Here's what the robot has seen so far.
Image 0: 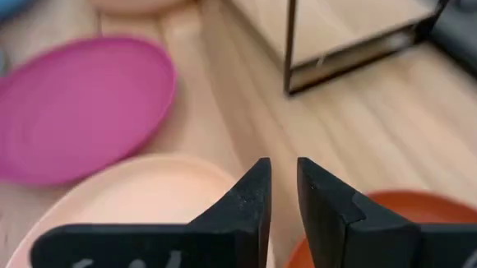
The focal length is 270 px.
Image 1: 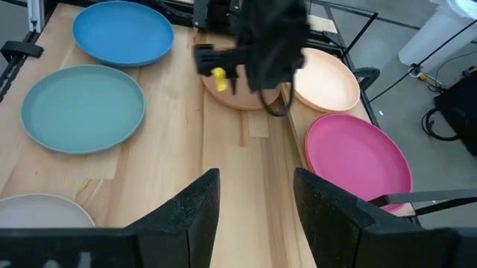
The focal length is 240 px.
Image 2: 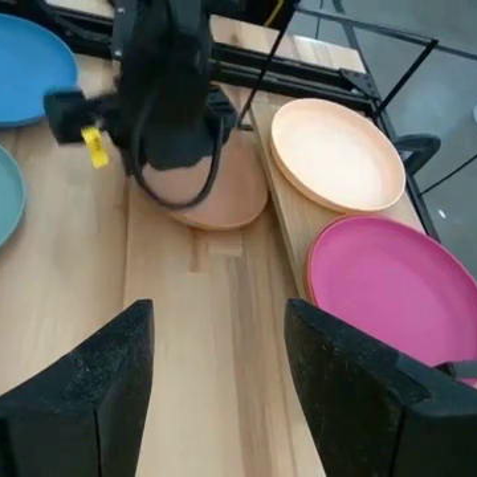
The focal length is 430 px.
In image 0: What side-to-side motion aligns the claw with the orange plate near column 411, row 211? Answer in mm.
Right: 107mm.
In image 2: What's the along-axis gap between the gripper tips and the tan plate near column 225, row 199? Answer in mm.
422mm.
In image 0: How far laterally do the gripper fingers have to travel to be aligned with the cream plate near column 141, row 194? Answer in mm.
Left: 115mm.
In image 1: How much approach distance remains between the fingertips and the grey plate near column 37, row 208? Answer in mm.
174mm.
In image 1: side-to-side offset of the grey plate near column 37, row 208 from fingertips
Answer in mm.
Left: 282mm.
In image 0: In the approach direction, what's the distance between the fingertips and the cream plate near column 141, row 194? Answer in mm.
99mm.
